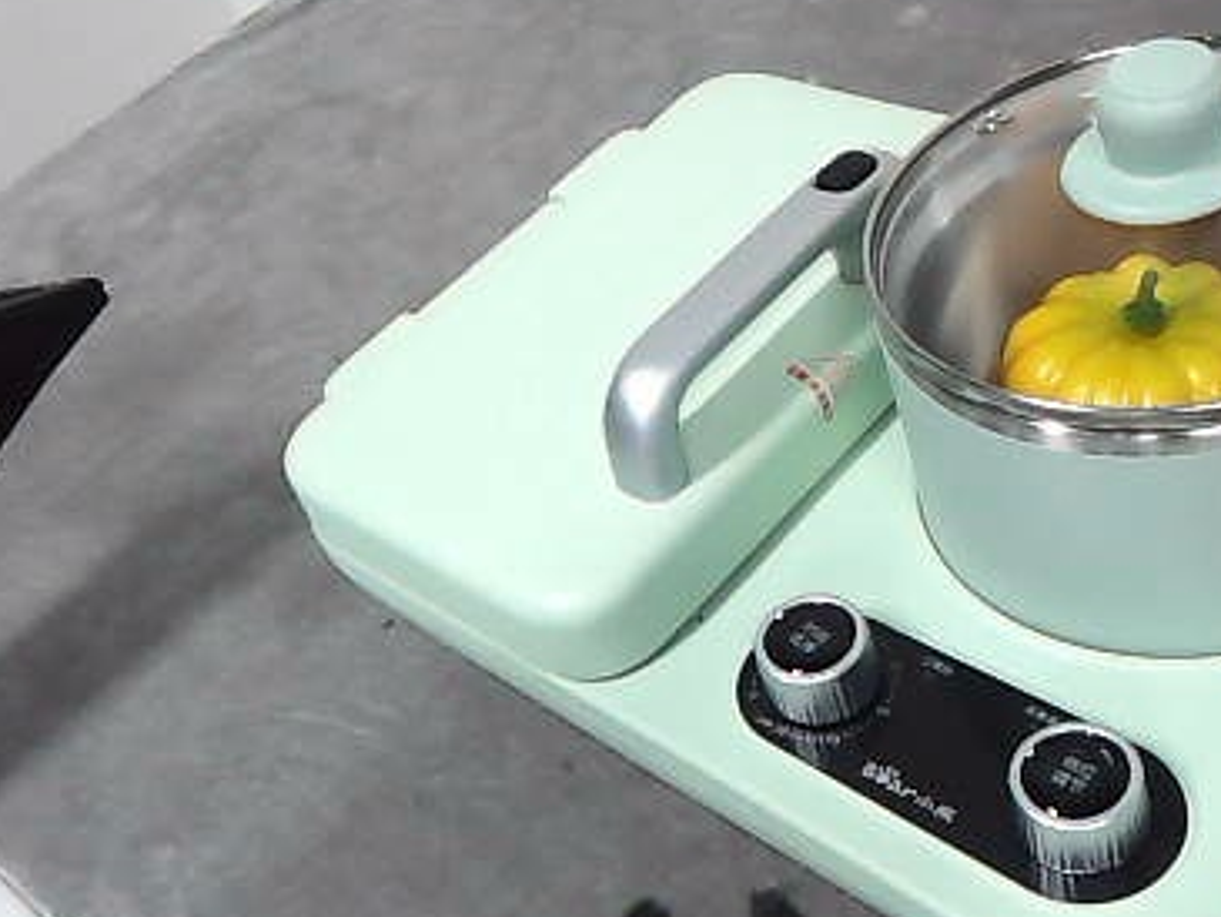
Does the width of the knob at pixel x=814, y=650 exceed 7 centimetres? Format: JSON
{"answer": false}
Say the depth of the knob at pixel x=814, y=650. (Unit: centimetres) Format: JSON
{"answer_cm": 41.7}
